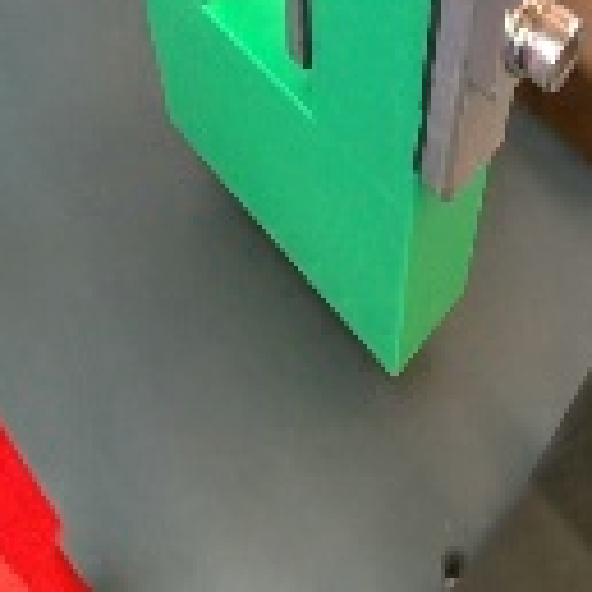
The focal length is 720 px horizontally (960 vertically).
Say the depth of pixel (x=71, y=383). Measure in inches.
I'd estimate 8.6 in.
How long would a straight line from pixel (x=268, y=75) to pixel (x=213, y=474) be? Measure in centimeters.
Approximately 8.4 cm.
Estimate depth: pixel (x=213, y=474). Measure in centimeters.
Estimated at 20.4 cm.
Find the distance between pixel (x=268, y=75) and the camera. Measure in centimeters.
Roughly 18.1 cm from the viewpoint.
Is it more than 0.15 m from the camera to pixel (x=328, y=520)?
Yes
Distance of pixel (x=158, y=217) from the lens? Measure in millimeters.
I'd estimate 245 mm.
